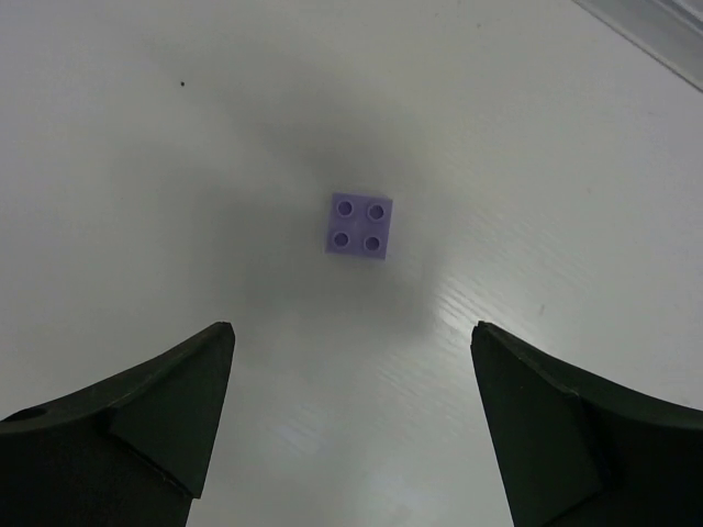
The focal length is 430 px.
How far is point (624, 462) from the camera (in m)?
0.066
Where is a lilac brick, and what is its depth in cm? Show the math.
Location: (359, 219)
Opposite edges: (328, 221), (389, 229)
Span in the image = √((389 - 328)² + (229 - 221)²) = 62 px
Physical span ≈ 3.2 cm
Distance from the camera = focal length · physical span / span in the image = 430 · 3.2 / 62 = 22.2 cm
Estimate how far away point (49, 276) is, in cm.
24.9
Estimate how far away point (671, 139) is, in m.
0.237
